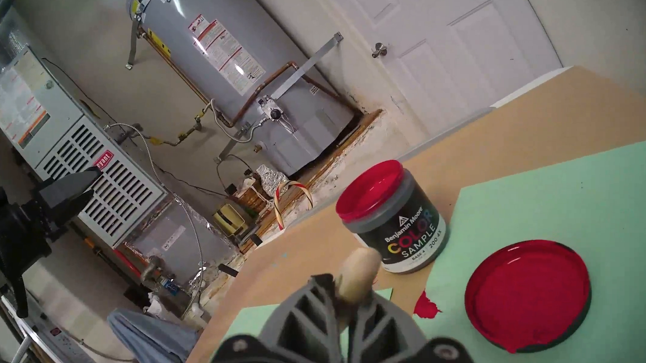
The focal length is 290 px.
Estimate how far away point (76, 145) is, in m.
1.110
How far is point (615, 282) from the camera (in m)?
0.131
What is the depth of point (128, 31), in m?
1.721
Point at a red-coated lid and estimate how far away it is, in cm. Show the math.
Pixel: (527, 296)
Edges: (468, 317), (589, 276)
Size in pixels = √((589 - 468)² + (317 - 276)²) = 128 px
True size ≈ 7.1 cm
Distance from the camera = focal length × true size / size in pixels = 290 × 7.1 / 128 = 16.1 cm
